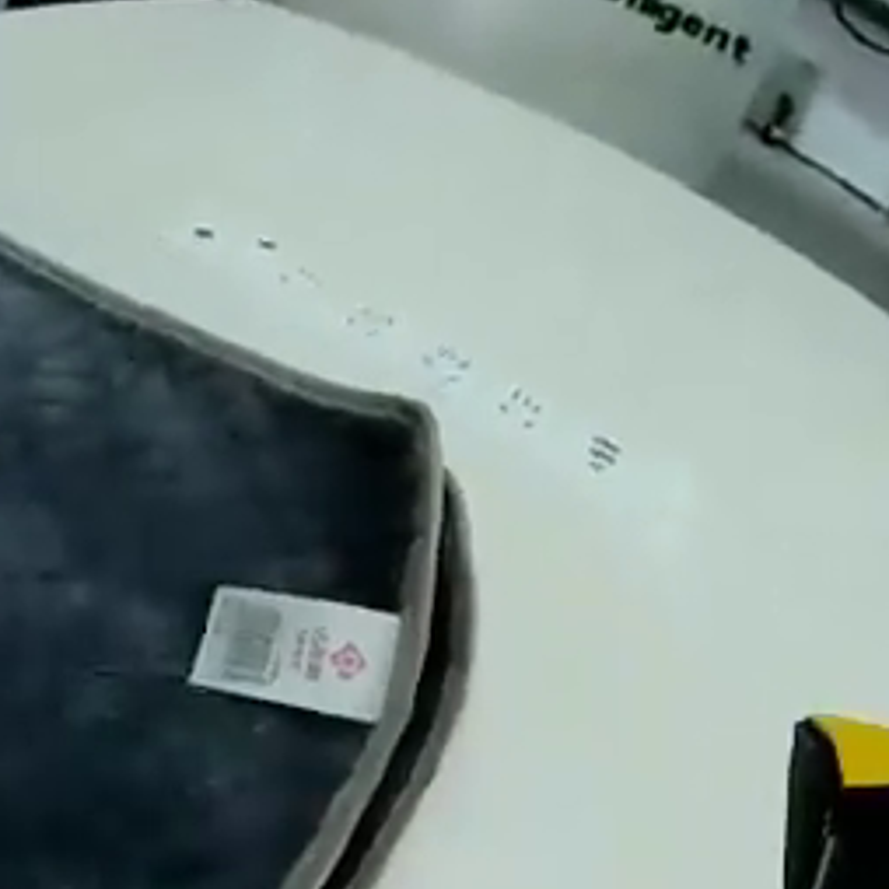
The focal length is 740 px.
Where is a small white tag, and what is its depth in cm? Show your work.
Pixel: (306, 652)
Opposite edges: (205, 633), (391, 670)
Span in pixels = √((391 − 205)² + (670 − 633)²) = 190 px
Actual span ≈ 5.0 cm
Depth = focal length × actual span ÷ span in pixels = 740 × 5.0 ÷ 190 = 19.5 cm
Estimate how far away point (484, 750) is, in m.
0.19
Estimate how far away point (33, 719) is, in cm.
15.8
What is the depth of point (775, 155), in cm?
169.1
